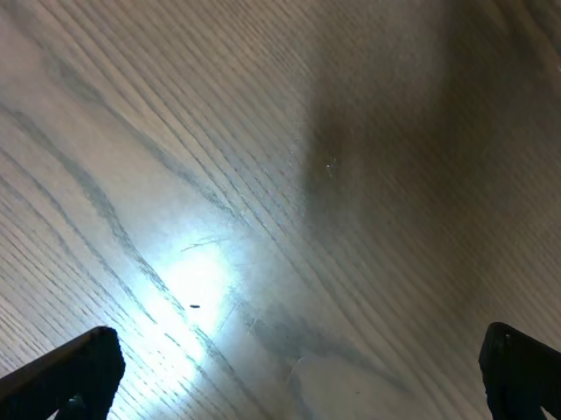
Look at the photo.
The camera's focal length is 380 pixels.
Question: How far away from the viewer does the spot at (136, 275) sit?
A) 13.6 cm
B) 24.0 cm
Answer: B

Question: How far away from the viewer does the spot at (452, 168) sit?
A) 21.9 cm
B) 46.1 cm
Answer: A

Question: How far away from the viewer does the spot at (221, 291) sit?
A) 23.8 cm
B) 16.6 cm
Answer: A

Question: How far away from the viewer does the spot at (174, 76) sit?
A) 6.1 cm
B) 42.3 cm
C) 11.7 cm
D) 22.3 cm
Answer: D

Question: How far away from the viewer does the spot at (422, 362) sit?
A) 12.3 cm
B) 23.5 cm
C) 44.7 cm
Answer: B

Question: How far away from the viewer does the spot at (277, 103) sit?
A) 10.3 cm
B) 4.8 cm
C) 22.1 cm
Answer: C

Question: How far does the camera sit from the spot at (207, 195)?
A) 63.6 cm
B) 23.0 cm
C) 105.7 cm
D) 38.3 cm
Answer: B

Question: If you measured straight from the spot at (221, 291) to the spot at (277, 103) with a ruler, what would you get?
A) 11.9 cm
B) 20.1 cm
Answer: A

